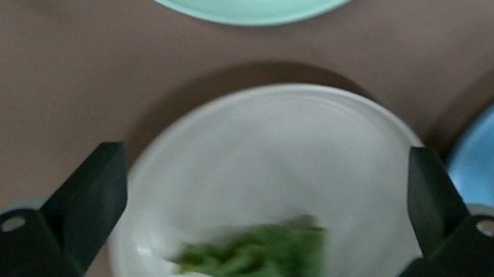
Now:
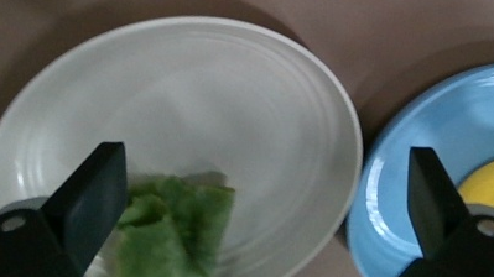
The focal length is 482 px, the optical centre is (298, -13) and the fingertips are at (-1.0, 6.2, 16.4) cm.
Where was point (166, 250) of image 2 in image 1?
out of view
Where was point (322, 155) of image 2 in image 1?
[398, 184]
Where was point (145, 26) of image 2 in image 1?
[218, 103]
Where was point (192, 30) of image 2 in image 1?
[260, 97]
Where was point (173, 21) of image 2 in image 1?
[241, 94]
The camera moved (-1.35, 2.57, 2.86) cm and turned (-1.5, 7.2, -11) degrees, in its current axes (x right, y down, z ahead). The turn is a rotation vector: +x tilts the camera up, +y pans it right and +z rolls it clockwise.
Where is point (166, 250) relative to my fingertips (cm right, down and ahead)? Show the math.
Same point in image 1: out of view, so can't triangulate
Estimated depth ≈ 26.9 cm
Right of the camera ≈ -7.5 cm
Down from the camera ≈ 14.8 cm
Offset = (right, down, depth) − fingertips = (-7.5, 14.8, 26.9) − (-1.0, 6.2, 16.4) = (-6.5, 8.6, 10.5) cm
Between the fingers? no
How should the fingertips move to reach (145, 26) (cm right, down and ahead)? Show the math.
Same point in image 1: (218, 103)
Lens distortion: small
With the camera's turn undone = (218, 103) rotated by (1.5, -7.2, 11) degrees = (135, 70)
Parallax in y = 70 − 26 = 44 px
Pixels from centre = 70 − (-13) = 83 px
Depth = (focal length × move down − pixels from centre × move ahead) / parallax = (482 × 2.57 − 83 × 2.86) / 44 = (1238.74 − 237.38) / 44 = 1001.36 / 44 = 22.8 cm
Right of the camera = (x − centre x) × depth / focal length = (145 − 298) × 22.8 / 482 = -7.2 cm
Down from the camera = (y − centre y) × depth / focal length = (26 − (-13)) × 22.8 / 482 = 1.8 cm
Offset = (right, down, depth) − fingertips = (-7.2, 1.8, 22.8) − (-1.0, 6.2, 16.4) = (-6.2, -4.4, 6.4) cm
Between the fingers? no
